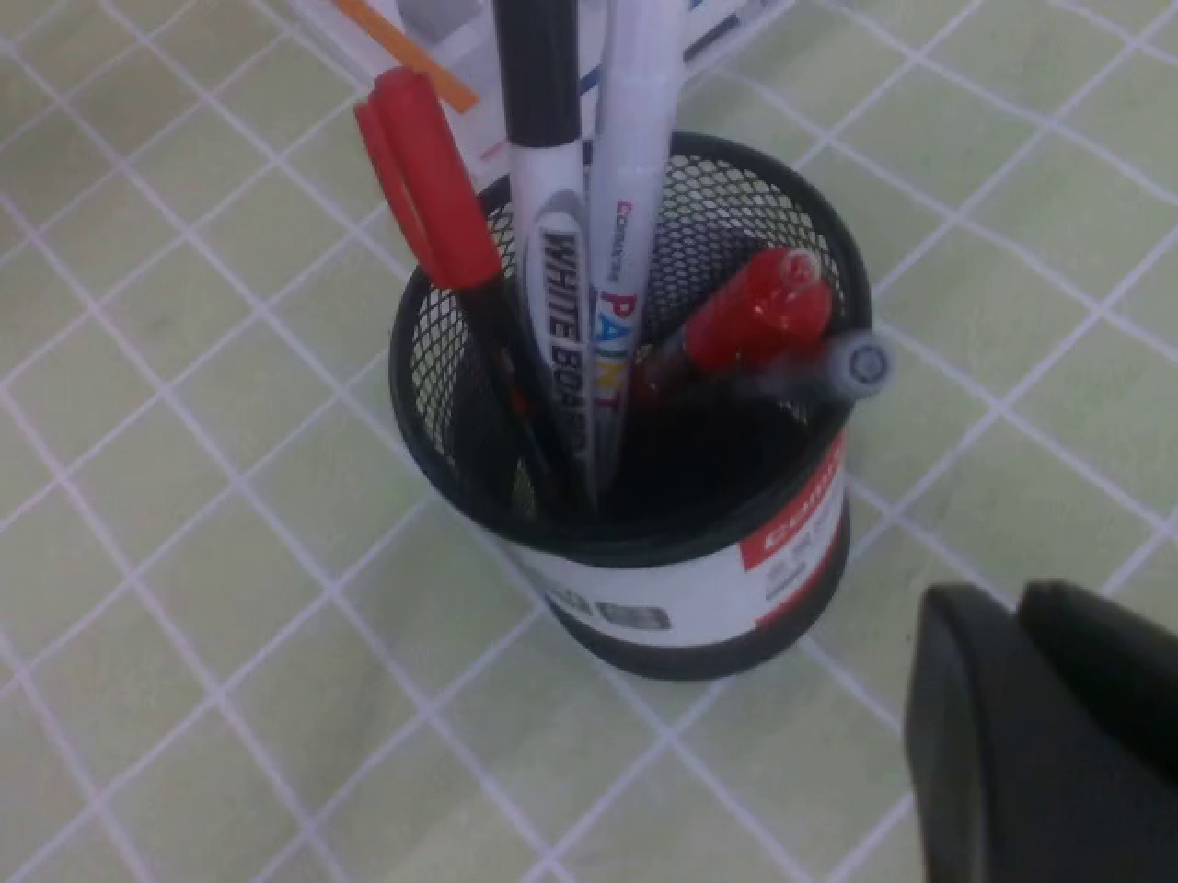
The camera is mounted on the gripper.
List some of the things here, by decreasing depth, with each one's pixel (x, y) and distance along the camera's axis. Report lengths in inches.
orange stick: [453, 91], 13.3 in
red marker: [422, 177], 8.0 in
black mesh pen holder: [724, 534], 7.8 in
white paint marker: [643, 65], 7.7 in
red marker: [779, 302], 7.3 in

